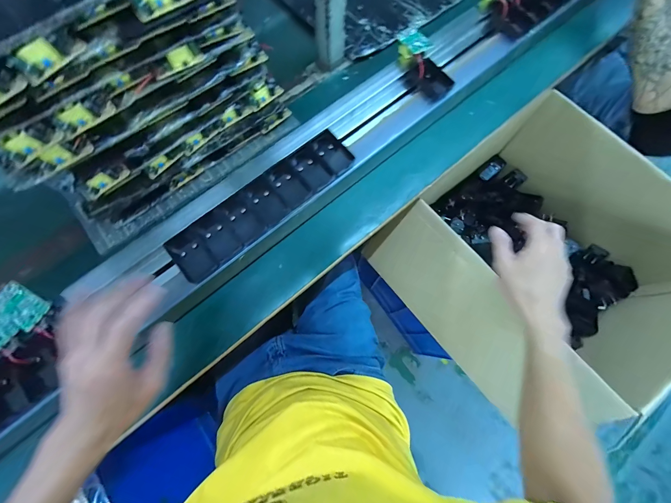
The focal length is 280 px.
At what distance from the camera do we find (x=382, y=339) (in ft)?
3.61

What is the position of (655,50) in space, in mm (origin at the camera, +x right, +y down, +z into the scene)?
(596, -373, 525)

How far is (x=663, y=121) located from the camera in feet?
2.03

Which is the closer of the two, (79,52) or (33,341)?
(79,52)

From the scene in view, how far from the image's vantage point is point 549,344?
34.6 cm

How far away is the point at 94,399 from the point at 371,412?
0.36 meters

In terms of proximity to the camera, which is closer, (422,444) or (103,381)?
(103,381)

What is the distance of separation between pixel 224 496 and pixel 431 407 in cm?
90.5

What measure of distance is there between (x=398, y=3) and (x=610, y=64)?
21.96 inches

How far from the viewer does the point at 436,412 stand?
101.6 centimetres

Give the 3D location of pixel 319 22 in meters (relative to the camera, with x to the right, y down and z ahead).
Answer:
(-0.026, -0.383, 0.472)

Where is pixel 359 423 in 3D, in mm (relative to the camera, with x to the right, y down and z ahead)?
(35, 250, 409)

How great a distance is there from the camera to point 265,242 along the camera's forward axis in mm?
437

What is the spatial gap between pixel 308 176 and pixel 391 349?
2.828 feet

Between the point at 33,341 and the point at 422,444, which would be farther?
the point at 422,444

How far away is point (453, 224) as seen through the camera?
77.7 centimetres

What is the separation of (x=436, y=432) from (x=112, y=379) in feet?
3.43

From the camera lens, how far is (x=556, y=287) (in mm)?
373

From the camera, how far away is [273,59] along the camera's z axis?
2.090 ft

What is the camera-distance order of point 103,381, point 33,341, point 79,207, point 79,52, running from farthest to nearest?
1. point 79,207
2. point 33,341
3. point 79,52
4. point 103,381

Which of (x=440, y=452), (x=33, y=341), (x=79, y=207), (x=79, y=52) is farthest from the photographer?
(x=440, y=452)

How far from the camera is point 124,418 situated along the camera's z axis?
0.939ft

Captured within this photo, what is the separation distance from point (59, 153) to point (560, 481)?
695 mm
